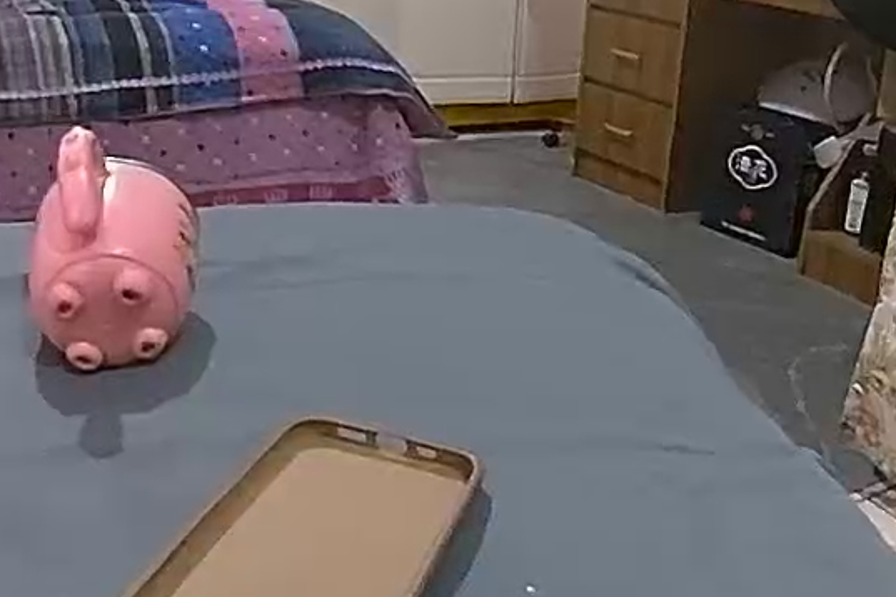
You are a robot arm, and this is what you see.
From the middle of the image, which direction, left or right, should a sideways sweep go so that it reaches the border having never met the tan phone case at pixel [297, 584]?
=> Right
If you counted objects on each side of the photo's vertical midline, which side's count, right or left, would leave out the tan phone case at pixel [297, 584]?
=> Right
